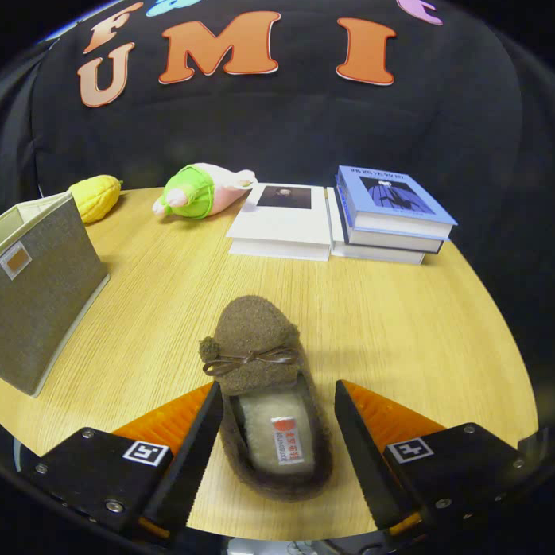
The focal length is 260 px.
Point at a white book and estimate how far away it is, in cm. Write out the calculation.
Pixel: (281, 223)
Opposite edges: (236, 217), (328, 224)
Span in pixels = sqrt((328 - 236)^2 + (224 - 217)^2) = 92 px
Real span ≈ 16.2 cm
Depth = focal length * real span / span in pixels = 260 * 16.2 / 92 = 45.8 cm
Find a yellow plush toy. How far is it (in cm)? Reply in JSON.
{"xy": [97, 190], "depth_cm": 49.9}
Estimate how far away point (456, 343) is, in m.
0.275
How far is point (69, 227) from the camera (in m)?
0.263
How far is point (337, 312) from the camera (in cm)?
32.6
